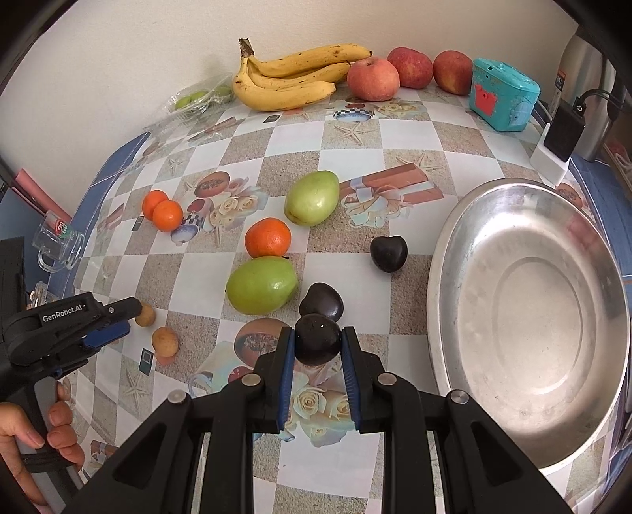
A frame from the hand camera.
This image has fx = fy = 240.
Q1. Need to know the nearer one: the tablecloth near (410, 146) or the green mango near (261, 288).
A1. The green mango, by the look of it.

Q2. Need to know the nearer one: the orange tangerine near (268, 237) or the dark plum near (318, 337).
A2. The dark plum, by the look of it.

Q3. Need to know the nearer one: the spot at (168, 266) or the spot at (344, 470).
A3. The spot at (344, 470), by the look of it.

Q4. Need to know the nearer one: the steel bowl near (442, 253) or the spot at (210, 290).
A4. The steel bowl near (442, 253), by the look of it.

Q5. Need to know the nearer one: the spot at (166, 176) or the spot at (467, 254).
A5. The spot at (467, 254), by the look of it.

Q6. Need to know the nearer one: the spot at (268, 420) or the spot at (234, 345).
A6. The spot at (268, 420), by the look of it.

